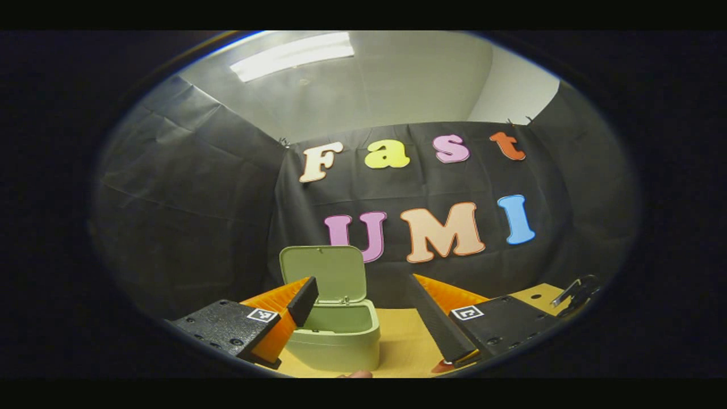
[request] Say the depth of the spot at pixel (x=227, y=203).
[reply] Approx. 25.6 in
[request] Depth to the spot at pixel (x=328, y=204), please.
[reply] Approx. 35.5 in
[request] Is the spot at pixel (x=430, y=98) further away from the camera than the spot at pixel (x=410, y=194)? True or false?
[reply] True
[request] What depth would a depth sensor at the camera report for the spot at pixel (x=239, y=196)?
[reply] Approx. 28.6 in
